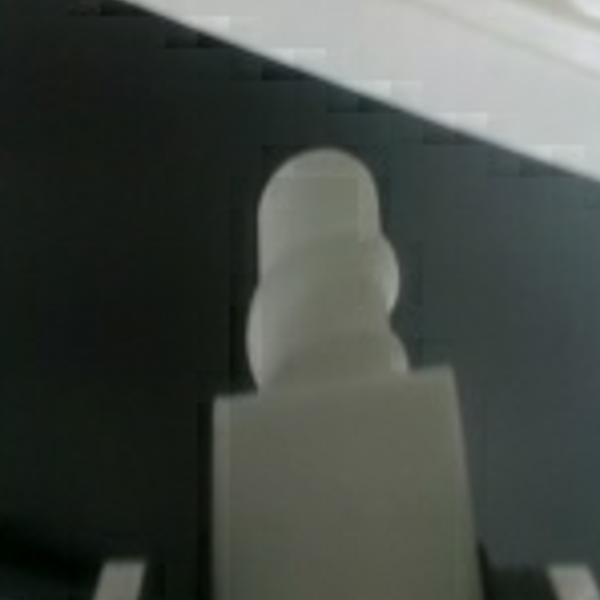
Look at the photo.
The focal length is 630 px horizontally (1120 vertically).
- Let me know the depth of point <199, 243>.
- Its depth is about 25.7 cm.
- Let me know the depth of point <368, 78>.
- Its depth is about 17.2 cm.
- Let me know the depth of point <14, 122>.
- Its depth is about 23.2 cm.
